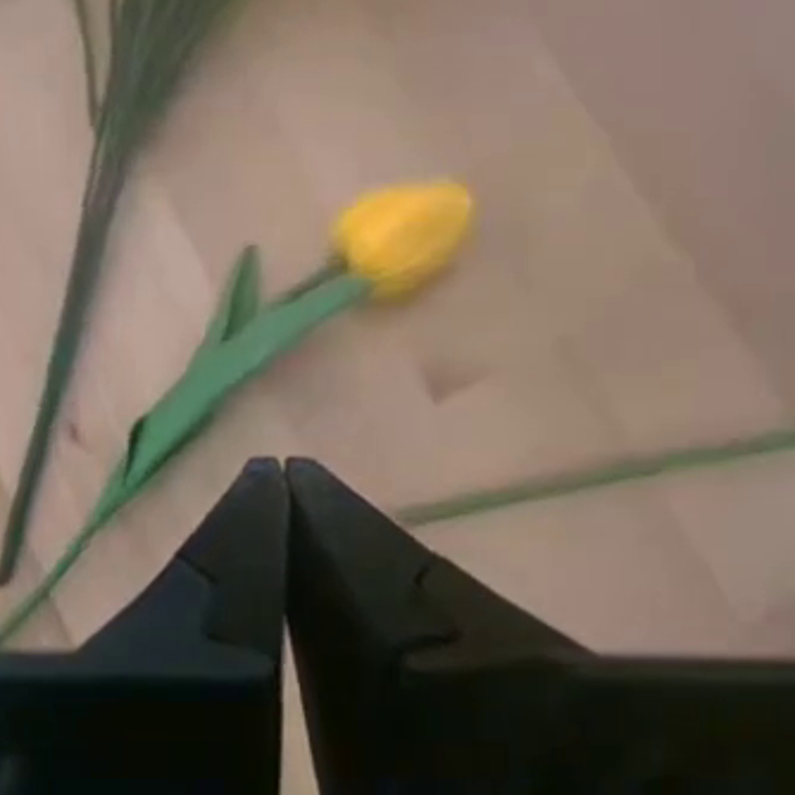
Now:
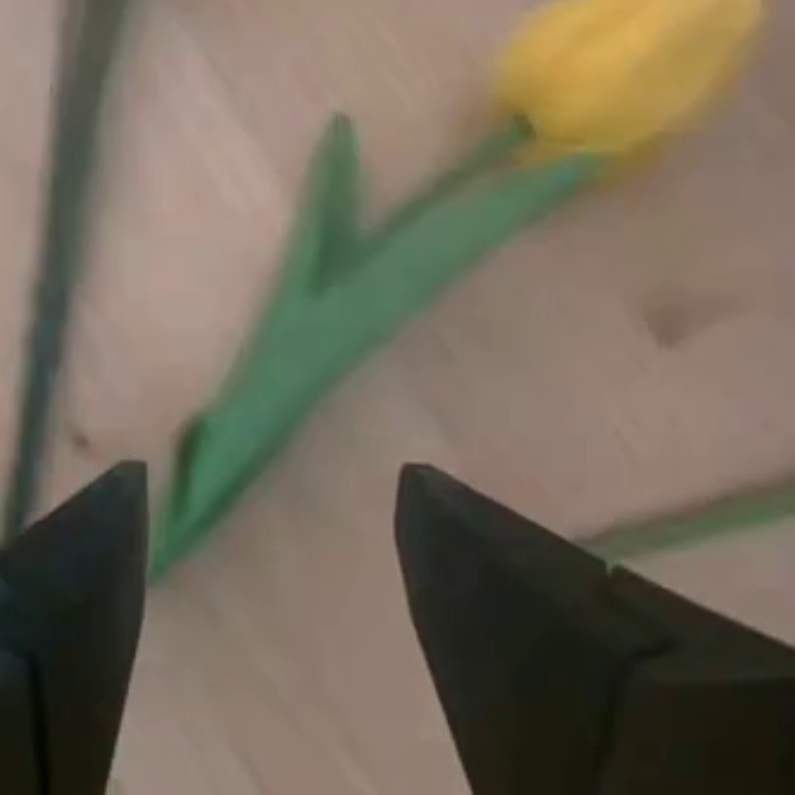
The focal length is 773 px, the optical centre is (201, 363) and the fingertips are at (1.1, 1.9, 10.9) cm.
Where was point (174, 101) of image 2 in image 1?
[152, 231]
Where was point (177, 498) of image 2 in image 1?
[130, 467]
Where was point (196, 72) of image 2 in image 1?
[166, 215]
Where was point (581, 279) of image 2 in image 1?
[387, 348]
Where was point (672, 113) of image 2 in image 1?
[417, 260]
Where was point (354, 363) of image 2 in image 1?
[245, 391]
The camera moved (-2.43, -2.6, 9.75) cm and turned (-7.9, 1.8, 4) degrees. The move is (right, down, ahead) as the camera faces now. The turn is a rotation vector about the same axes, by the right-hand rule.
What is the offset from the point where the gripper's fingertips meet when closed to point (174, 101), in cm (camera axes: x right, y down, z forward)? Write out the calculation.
Same point in image 1: (152, 231)
Lens distortion: small
Corrected for the turn = (152, 231) rotated by (7.9, -1.8, -4) degrees = (112, 122)
Parallax in x = 112 - 174 = -62 px
Pixels from centre = 112 - 201 = -89 px
Depth = (focal length * move right - pixels from centre * move ahead) / parallax = (773 * (-2.43) - (-89) * 9.75) / (-62) = (-1878.39 - (-867.75)) / (-62) = -1010.64 / (-62) = 16.3 cm
Right of the camera = (x - centre x) * depth / focal length = (174 - 201) * 16.3 / 773 = -0.6 cm
Down from the camera = (y - centre y) * depth / focal length = (101 - 363) * 16.3 / 773 = -5.5 cm
Offset = (right, down, depth) - fingertips = (-0.6, -5.5, 16.3) - (1.1, 1.9, 10.9) = (-1.7, -7.4, 5.4) cm
Between the fingers? no
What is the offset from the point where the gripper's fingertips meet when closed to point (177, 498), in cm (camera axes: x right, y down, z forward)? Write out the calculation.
Same point in image 1: (130, 467)
Lens distortion: small
Corrected for the turn = (130, 467) rotated by (7.9, -1.8, -4) degrees = (110, 366)
Parallax in y = 366 - 498 = -132 px
Pixels from centre = 366 - 363 = 3 px
Depth = (focal length * move down - pixels from centre * move ahead) / parallax = (773 * (-2.6) - 3 * 9.75) / (-132) = (-2009.8 - 29.25) / (-132) = -2039.05 / (-132) = 15.4 cm
Right of the camera = (x - centre x) * depth / focal length = (177 - 201) * 15.4 / 773 = -0.5 cm
Down from the camera = (y - centre y) * depth / focal length = (498 - 363) * 15.4 / 773 = 2.7 cm
Offset = (right, down, depth) - fingertips = (-0.5, 2.7, 15.4) - (1.1, 1.9, 10.9) = (-1.6, 0.8, 4.5) cm
Between the fingers? no
